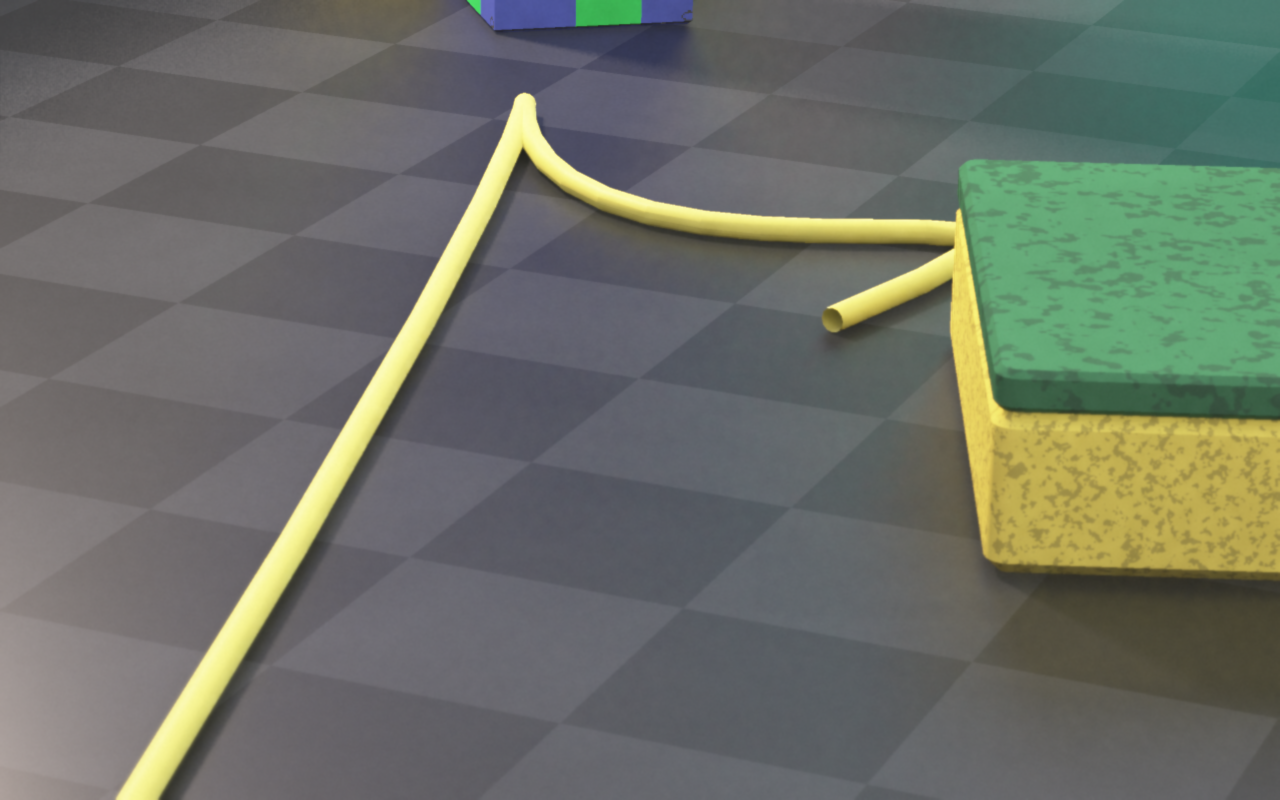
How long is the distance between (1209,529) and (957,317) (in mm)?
86

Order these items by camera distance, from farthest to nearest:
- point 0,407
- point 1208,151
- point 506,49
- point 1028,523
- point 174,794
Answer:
point 506,49 > point 1208,151 > point 0,407 > point 1028,523 > point 174,794

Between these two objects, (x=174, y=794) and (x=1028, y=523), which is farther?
(x=1028, y=523)

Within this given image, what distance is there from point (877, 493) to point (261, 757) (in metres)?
0.12

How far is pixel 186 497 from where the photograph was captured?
0.55m

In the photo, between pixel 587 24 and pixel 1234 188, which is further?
pixel 587 24

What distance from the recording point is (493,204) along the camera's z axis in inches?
26.45

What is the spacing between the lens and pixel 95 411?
1.902ft

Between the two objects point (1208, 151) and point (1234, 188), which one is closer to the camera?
point (1234, 188)

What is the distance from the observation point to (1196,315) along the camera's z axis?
0.54 meters

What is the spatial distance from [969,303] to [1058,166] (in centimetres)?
4.3

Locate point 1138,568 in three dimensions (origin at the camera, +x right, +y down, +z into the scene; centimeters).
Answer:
(6.6, 2.2, 52.7)

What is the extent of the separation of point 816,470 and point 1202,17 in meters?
0.28

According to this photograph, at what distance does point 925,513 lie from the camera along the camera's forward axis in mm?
549

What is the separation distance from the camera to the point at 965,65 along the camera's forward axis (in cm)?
77.4

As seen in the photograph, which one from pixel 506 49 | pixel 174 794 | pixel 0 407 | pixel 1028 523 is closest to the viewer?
pixel 174 794

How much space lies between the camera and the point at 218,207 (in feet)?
2.21

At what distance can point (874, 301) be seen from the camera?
0.63 meters

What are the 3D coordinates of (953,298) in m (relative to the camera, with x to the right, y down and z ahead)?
(0.049, -0.016, 0.612)

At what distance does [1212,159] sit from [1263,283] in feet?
0.54

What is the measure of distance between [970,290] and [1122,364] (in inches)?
2.21

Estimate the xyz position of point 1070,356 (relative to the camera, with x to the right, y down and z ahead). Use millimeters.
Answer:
(57, -6, 524)

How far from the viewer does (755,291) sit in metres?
0.64
